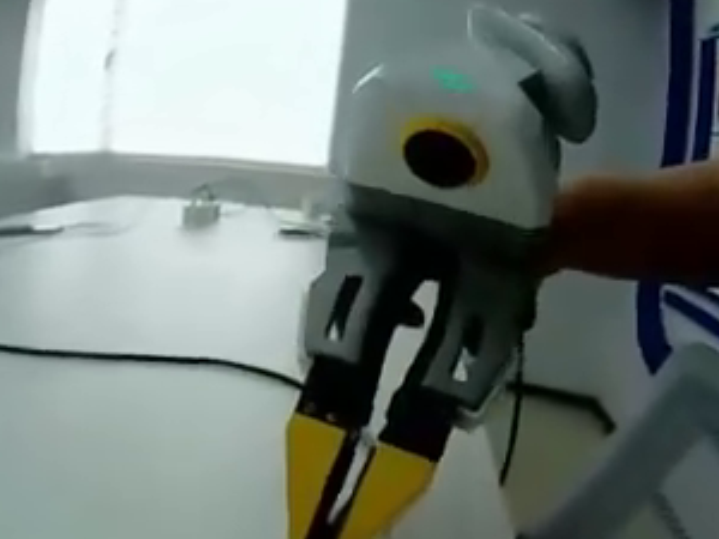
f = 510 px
Distance of the point at (389, 492) from camera < 8.5 cm?

no

Distance of the point at (166, 44) from camera < 100 cm?

no

Distance of the point at (693, 350) from camera < 10 cm?

no

Distance of the point at (554, 111) from camera < 20 cm?

yes

Distance of the point at (272, 216) from camera < 400 cm?

yes

Distance of the point at (89, 10) from camera < 400 cm?

yes

The point at (578, 135) is how far from the camera?

16.6 cm or so.

How far from the point at (272, 216) is the point at (554, 111)?

Best guess: 146.4 cm.

